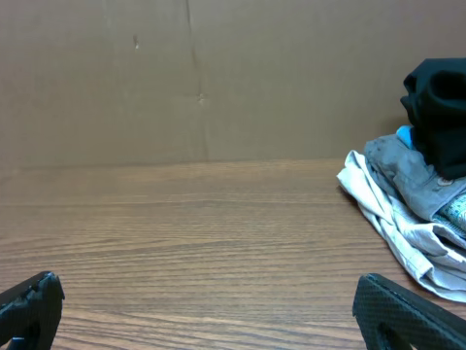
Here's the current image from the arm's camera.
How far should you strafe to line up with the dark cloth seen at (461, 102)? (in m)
Right by 0.234 m

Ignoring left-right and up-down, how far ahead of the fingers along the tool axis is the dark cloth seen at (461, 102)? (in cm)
22.1 cm

